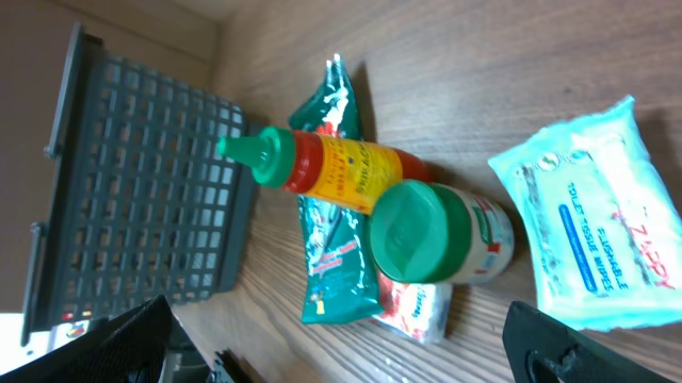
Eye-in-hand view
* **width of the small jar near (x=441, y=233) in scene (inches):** 2.3
